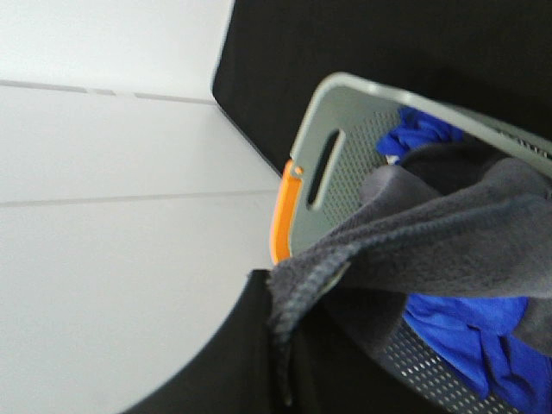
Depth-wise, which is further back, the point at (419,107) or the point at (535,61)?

point at (535,61)

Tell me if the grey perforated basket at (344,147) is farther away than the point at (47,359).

yes

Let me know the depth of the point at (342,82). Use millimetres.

428

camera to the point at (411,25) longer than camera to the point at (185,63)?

no

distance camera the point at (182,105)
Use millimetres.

1015

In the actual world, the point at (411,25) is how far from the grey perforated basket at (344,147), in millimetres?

210

